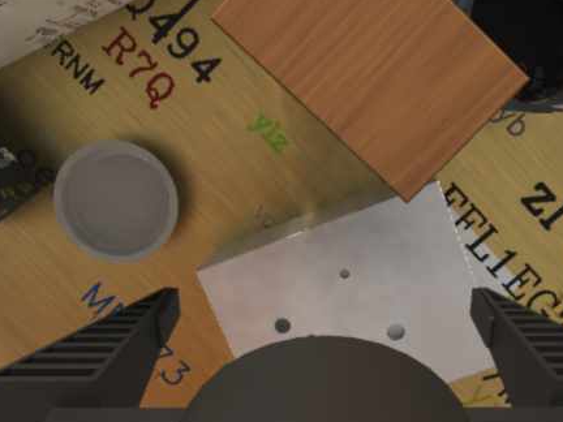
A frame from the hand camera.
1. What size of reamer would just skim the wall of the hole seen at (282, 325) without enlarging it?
8 millimetres
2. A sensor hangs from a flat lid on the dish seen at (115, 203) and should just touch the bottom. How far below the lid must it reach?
12 millimetres
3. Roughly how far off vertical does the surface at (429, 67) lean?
90 deg
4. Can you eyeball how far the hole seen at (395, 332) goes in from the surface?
5 millimetres
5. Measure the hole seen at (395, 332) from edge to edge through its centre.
9 millimetres
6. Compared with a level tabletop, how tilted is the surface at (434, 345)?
0 deg
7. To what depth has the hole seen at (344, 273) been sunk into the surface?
4 millimetres
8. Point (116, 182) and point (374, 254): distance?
149 millimetres
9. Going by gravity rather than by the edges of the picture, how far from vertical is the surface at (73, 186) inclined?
22 deg
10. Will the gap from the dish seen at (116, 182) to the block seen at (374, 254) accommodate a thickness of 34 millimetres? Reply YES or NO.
NO
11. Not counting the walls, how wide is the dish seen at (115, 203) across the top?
59 millimetres
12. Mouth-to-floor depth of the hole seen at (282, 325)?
9 millimetres
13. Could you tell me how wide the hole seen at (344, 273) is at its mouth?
5 millimetres
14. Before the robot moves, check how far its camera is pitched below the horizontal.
76 deg
